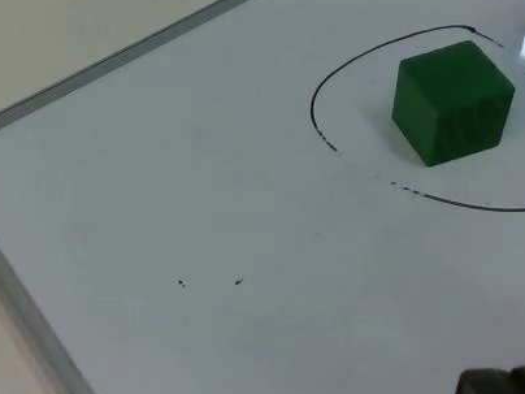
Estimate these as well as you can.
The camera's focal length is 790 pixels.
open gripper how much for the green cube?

7.2 cm

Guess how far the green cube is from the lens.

46.4 cm

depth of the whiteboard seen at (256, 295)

45.1 cm

